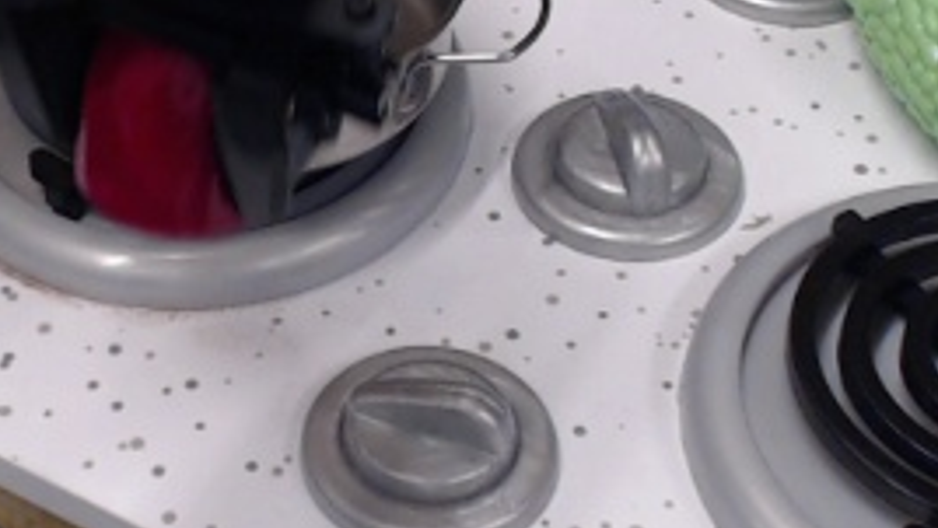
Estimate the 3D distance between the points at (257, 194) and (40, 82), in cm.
5.0
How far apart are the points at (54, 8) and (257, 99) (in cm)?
6.2
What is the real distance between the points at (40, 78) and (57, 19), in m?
0.01
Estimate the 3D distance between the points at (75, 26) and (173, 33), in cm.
4.0
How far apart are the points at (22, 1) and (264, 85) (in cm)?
5.4
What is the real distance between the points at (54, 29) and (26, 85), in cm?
1.2
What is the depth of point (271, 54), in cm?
37.3
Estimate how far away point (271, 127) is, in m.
0.38
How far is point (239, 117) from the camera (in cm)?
38.0
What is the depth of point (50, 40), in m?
0.41
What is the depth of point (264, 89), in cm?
37.1
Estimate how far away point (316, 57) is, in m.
0.38
